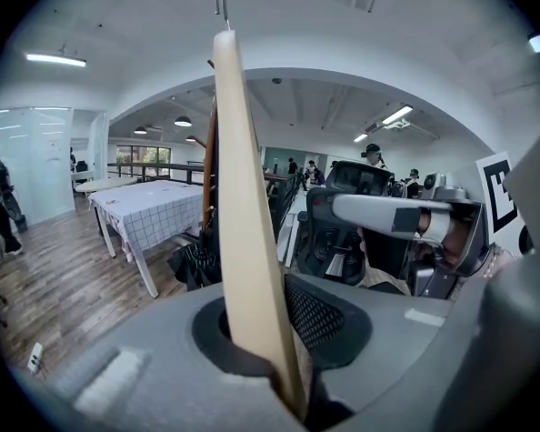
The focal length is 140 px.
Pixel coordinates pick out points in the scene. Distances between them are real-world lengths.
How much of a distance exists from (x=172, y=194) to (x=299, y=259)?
1192 millimetres

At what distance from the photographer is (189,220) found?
112.6cm

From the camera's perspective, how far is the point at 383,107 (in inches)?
89.17

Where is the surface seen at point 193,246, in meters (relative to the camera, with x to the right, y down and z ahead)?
(-0.429, 0.176, 0.707)

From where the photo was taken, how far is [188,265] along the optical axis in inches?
23.25

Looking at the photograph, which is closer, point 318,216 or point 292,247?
point 318,216

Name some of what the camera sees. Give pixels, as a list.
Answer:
- hanger [245,205]

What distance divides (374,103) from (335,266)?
161.52 inches

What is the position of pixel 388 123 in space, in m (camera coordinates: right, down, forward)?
(2.913, -2.250, 2.266)

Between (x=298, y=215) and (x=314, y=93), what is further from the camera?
(x=314, y=93)

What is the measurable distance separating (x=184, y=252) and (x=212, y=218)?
0.239 meters

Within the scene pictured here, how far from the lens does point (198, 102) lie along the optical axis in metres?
3.366

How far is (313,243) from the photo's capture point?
84.0cm

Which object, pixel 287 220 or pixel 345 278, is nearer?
pixel 345 278

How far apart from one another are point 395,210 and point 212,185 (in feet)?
2.295

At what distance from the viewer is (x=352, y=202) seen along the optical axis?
115 millimetres

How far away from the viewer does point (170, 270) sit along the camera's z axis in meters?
1.156

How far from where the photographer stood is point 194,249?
0.688m
